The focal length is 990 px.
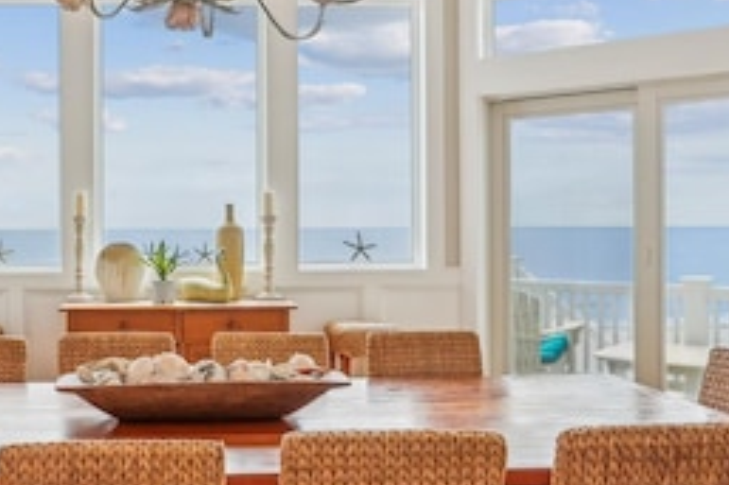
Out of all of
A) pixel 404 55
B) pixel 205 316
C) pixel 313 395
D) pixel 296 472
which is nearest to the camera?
pixel 296 472

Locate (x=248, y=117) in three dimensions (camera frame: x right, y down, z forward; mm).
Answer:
(-674, -708, 5570)

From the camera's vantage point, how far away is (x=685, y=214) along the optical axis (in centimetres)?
513

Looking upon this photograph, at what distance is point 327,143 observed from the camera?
563cm

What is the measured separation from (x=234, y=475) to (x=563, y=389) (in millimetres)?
1360

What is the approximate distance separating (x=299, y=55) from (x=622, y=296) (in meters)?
2.15

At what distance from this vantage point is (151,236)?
543 centimetres

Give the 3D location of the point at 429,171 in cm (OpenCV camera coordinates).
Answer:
(34, -40, 565)

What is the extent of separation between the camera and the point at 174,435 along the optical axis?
2274 mm

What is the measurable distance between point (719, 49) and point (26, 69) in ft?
11.6

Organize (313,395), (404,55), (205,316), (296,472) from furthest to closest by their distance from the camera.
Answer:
(404,55) > (205,316) > (313,395) > (296,472)

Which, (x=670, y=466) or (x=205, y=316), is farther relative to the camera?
(x=205, y=316)

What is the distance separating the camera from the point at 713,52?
16.2 ft

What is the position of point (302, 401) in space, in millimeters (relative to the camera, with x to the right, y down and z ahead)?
(-163, 397, 2465)

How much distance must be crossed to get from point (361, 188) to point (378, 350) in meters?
2.36

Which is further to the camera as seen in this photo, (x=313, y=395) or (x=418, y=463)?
(x=313, y=395)

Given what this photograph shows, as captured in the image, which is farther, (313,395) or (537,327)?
(537,327)

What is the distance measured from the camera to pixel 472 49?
558cm

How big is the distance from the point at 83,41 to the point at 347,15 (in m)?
1.50

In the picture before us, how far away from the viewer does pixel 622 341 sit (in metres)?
5.31

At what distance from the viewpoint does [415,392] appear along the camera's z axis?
293 cm

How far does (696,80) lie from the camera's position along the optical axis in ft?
16.5

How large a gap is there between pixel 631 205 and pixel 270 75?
2.02 m
